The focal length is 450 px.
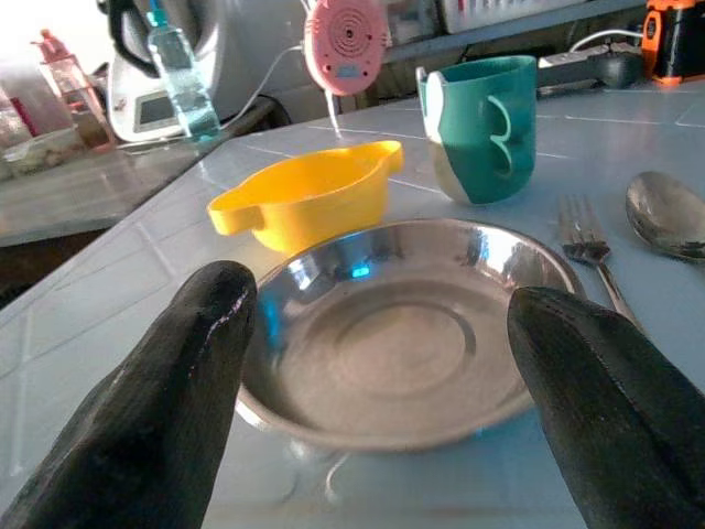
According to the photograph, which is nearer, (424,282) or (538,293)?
(538,293)

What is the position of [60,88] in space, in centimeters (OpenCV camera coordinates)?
(-69.6, -40.8, 105.1)

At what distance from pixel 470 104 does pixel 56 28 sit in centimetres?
131.6

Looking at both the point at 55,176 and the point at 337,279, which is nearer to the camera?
the point at 337,279

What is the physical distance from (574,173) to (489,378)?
0.244 metres

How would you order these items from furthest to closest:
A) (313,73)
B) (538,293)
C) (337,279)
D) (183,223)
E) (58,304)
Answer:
(313,73) → (183,223) → (58,304) → (337,279) → (538,293)

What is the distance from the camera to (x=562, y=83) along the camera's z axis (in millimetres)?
570

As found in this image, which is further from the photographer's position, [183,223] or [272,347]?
[183,223]

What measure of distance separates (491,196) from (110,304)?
12.02 inches

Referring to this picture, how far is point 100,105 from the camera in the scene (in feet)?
3.677

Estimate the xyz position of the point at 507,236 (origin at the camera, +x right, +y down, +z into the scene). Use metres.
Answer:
(0.081, -0.014, 0.238)

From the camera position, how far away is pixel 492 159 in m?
0.310

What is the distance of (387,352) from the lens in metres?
0.225

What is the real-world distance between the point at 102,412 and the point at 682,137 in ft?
1.563

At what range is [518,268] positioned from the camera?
0.229m

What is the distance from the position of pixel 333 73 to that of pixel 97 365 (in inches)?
23.15

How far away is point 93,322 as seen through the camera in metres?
0.330

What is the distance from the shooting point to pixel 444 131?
0.317 m

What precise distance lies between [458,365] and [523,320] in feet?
0.375

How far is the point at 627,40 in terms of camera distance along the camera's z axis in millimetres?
618

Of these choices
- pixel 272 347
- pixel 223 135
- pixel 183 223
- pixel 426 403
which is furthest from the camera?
pixel 223 135

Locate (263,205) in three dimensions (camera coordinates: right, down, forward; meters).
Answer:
(-0.059, -0.036, 0.285)

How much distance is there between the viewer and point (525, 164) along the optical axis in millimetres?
315
